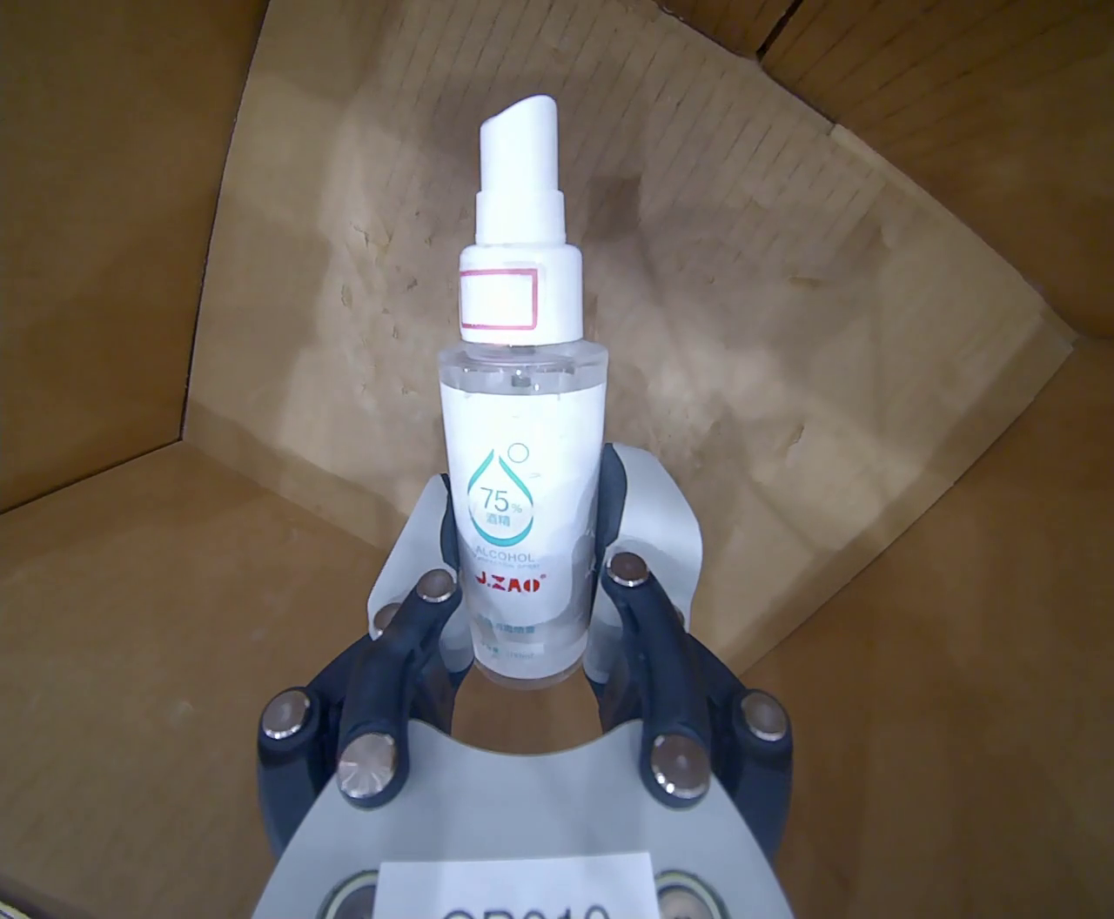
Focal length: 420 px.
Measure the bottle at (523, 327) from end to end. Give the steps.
Actual size: about 14.0 cm
Edge pixels: (523, 100), (523, 687)
Apparent size = 687 - 100 = 587 px
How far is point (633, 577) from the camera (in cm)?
8.2
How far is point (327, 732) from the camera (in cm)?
6.8
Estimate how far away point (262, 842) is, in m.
0.095
